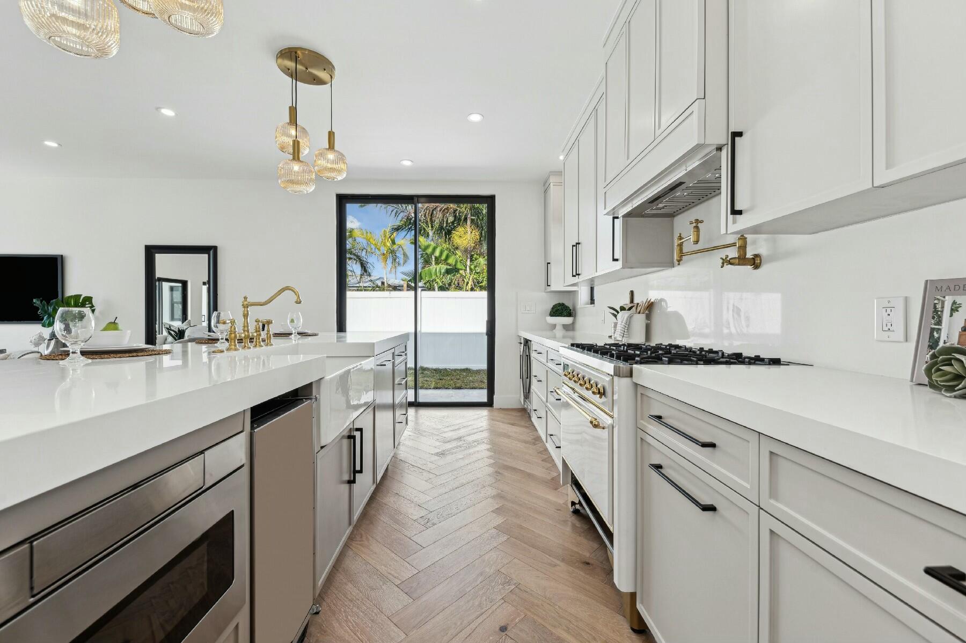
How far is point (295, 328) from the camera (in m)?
2.63
